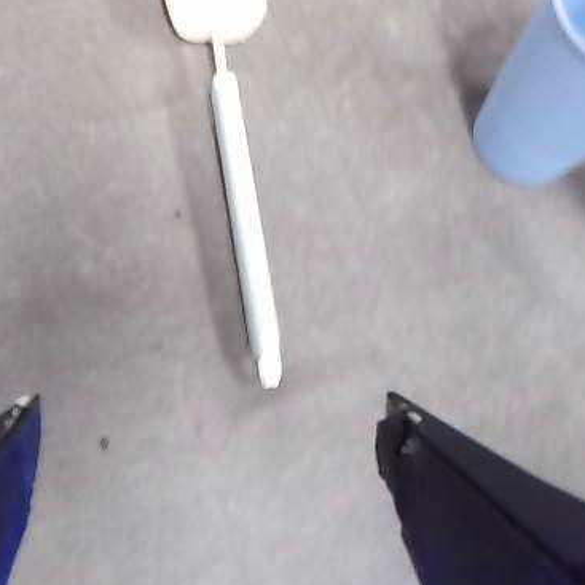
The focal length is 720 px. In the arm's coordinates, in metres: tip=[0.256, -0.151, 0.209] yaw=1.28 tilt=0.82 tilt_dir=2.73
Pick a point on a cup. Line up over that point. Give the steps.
Cup: at (584, 88)
Going straight down, the gripper lands at: (155, 541)
Offset right in the image ≈ 0.183 m
Offset up in the image ≈ 0.183 m
Image right, in the arm's axes = (cos(yaw), sin(yaw)) = (cos(1.28), sin(1.28)) = (0.287, 0.958)
Image up, in the arm's axes = (-sin(yaw), cos(yaw)) = (-0.958, 0.287)
Move = offset right × image right + offset up × image up = 0.183 × (0.287, 0.958) + 0.183 × (-0.958, 0.287) = (-0.123, 0.228) m
Target = tip + move = (0.256, -0.151) + (-0.123, 0.228) = (0.133, 0.077) m
Distance to move = √((-0.123)² + 0.228²) = 0.259 m
Lined up before the move (within 0.02 m)? 0.259 ≥ 0.02, so no
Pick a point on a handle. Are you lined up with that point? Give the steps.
Handle: at (236, 164)
Going straight down, the gripper lands at: (155, 541)
Offset right in the image ≈ 0.035 m
Offset up in the image ≈ 0.174 m
Image right, in the arm's axes = (cos(yaw), sin(yaw)) = (cos(1.28), sin(1.28)) = (0.287, 0.958)
Image up, in the arm's axes = (-sin(yaw), cos(yaw)) = (-0.958, 0.287)
Move = offset right × image right + offset up × image up = 0.035 × (0.287, 0.958) + 0.174 × (-0.958, 0.287) = (-0.157, 0.083) m
Target = tip + move = (0.256, -0.151) + (-0.157, 0.083) = (0.099, -0.068) m
Distance to move = √((-0.157)² + 0.083²) = 0.178 m
Lined up (within 0.02 m)? 0.178 ≥ 0.02, so no
